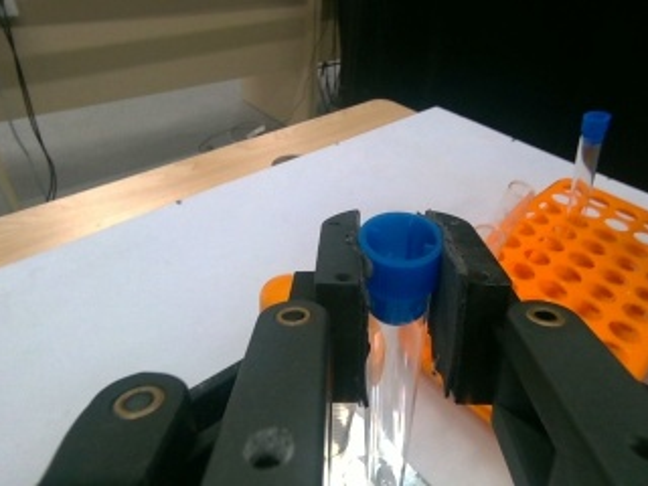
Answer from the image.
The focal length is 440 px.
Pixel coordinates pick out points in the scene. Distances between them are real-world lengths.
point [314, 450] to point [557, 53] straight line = 121.2 cm
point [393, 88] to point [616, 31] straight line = 67.4 cm
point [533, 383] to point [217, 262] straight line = 30.7 cm
